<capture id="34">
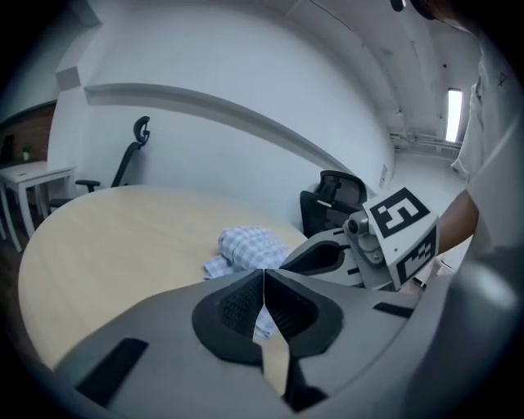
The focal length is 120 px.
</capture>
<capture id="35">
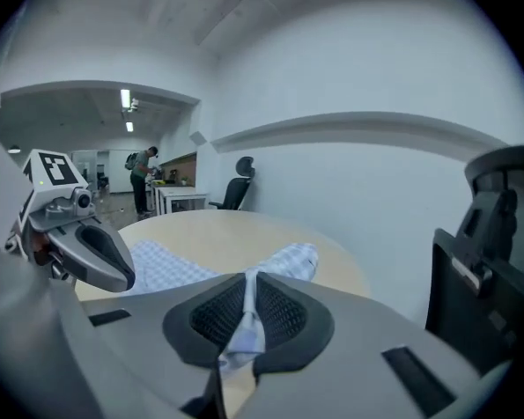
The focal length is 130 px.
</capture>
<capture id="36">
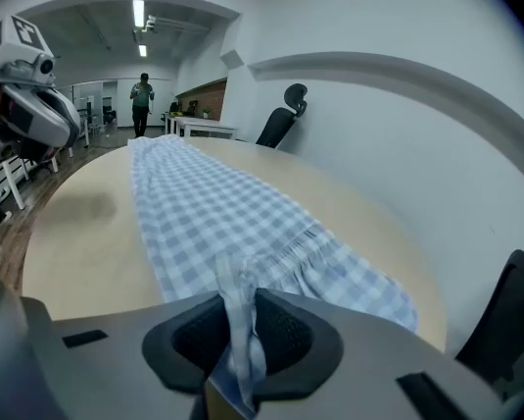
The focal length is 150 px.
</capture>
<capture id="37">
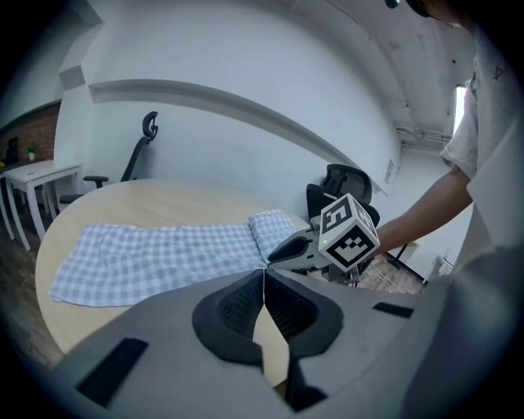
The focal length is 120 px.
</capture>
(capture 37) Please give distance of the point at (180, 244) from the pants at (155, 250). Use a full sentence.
The point at (180, 244) and the pants at (155, 250) sit about 0.05 meters from each other.
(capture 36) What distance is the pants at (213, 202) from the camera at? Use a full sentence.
Along the camera's viewing axis, the pants at (213, 202) is 0.18 meters out.
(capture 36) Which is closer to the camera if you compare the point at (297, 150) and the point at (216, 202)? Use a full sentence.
Out of the point at (297, 150) and the point at (216, 202), closest to the camera is the point at (216, 202).
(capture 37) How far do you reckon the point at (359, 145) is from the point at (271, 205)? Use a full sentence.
distance from the point at (359, 145) to the point at (271, 205) is roughly 1.82 meters
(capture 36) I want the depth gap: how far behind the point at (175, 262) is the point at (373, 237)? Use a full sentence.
The difference in camera distance, the point at (373, 237) minus the point at (175, 262), is 0.14 meters.
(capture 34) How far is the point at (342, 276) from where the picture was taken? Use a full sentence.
Measured from the camera, the point at (342, 276) is 0.11 meters away.
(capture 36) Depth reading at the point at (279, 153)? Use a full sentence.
From where the picture was taken, the point at (279, 153) is about 0.73 meters away.
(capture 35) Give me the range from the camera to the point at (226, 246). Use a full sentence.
The estimated depth of the point at (226, 246) from the camera is 0.45 meters.
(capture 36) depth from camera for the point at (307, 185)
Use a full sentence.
Looking through the camera, the point at (307, 185) is about 0.39 meters away.
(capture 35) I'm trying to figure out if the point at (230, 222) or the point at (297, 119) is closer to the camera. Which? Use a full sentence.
Looking at the point at (230, 222) and the point at (297, 119), the camera sits closer to the point at (230, 222).
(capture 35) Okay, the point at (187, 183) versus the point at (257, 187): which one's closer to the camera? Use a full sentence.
Of the point at (187, 183) and the point at (257, 187), the lower depth value goes to the point at (257, 187).
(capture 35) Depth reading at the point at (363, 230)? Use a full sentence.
The distance from the camera to the point at (363, 230) is 0.81 meters.
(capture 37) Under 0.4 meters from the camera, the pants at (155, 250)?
yes
